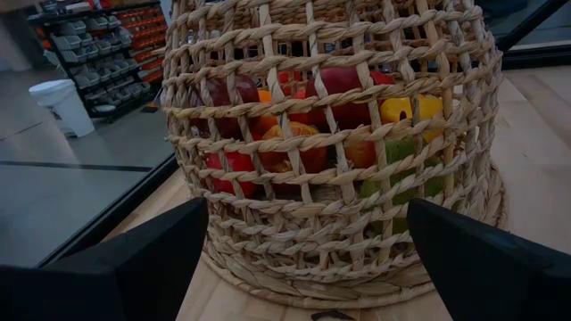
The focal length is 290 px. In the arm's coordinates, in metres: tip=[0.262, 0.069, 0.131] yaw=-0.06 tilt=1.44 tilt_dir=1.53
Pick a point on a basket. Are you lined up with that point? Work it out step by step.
Basket: at (330, 241)
Going straight down, the gripper lands: below the picture
Error right in the picture ≈ 0.007 m
Error up in the picture ≈ 0.065 m
Picture right, in the arm's axes = (cos(yaw), sin(yaw)) = (cos(-0.06), sin(-0.06)) = (0.998, -0.060)
Picture up, in the arm's axes = (-sin(yaw), cos(yaw)) = (0.060, 0.998)
Move = error right × picture right + error up × picture up = 0.007 × (0.998, -0.060) + 0.065 × (0.060, 0.998) = (0.011, 0.064) m
Goal = tip + move = (0.262, 0.069) + (0.011, 0.064) = (0.273, 0.133) m
Length of the move = √(0.011² + 0.064²) = 0.065 m
Lined up (within 0.02 m)? 0.065 ≥ 0.02, so no
